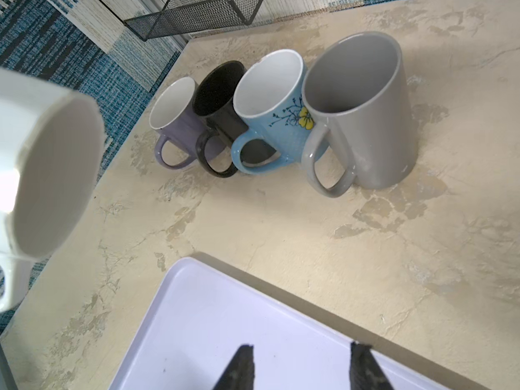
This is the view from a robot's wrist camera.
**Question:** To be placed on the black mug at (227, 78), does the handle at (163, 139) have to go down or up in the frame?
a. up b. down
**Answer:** a.

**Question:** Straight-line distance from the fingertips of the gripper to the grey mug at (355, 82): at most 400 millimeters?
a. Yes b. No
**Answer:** a.

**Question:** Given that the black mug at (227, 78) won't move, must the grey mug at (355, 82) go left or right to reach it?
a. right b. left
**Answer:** b.

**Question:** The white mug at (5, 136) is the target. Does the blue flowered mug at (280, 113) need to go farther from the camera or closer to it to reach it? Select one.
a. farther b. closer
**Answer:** b.

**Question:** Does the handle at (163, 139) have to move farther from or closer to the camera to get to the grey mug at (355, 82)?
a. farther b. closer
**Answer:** b.

